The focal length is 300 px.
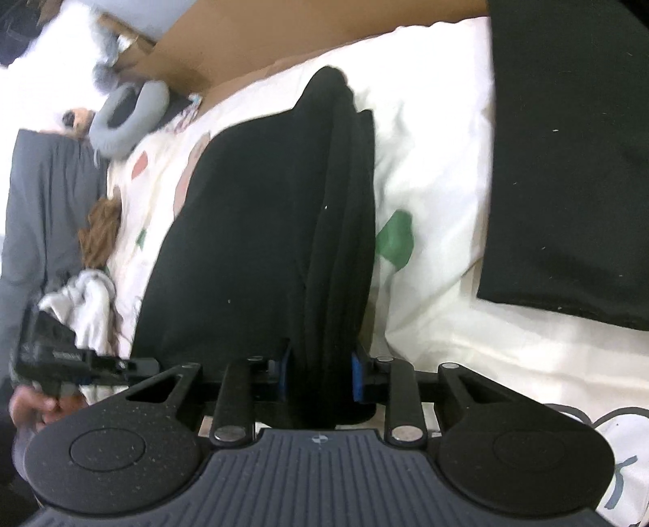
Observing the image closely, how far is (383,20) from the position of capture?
0.954 feet

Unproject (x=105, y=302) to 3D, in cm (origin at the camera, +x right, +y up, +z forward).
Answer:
(-48.0, -5.7, 53.9)

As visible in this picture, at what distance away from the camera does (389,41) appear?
28.1 centimetres

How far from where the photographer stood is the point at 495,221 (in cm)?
14.1

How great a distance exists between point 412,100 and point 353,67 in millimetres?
127

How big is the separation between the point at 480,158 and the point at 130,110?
87.0 centimetres

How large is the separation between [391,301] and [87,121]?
106.8 centimetres

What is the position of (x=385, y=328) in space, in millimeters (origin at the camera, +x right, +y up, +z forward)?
(42, -35, 203)

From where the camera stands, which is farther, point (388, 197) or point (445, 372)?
point (388, 197)

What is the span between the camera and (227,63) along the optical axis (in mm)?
540

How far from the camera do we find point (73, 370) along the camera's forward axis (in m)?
0.22

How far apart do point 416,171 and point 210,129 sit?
0.45m

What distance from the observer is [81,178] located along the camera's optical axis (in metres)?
0.66

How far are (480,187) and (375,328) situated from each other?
12.4cm

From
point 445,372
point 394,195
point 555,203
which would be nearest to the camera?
point 445,372

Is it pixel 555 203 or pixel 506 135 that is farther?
pixel 506 135

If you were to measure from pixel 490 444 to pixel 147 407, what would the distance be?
7.7 cm

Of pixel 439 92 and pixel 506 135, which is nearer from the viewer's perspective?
pixel 506 135

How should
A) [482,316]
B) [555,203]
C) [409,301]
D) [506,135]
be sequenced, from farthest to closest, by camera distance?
[409,301] > [482,316] > [506,135] > [555,203]

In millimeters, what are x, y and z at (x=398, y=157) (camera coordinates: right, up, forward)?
(63, 101, 238)

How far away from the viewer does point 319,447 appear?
0.175 ft

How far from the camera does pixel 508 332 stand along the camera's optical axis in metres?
0.15

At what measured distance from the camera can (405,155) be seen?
0.769 feet
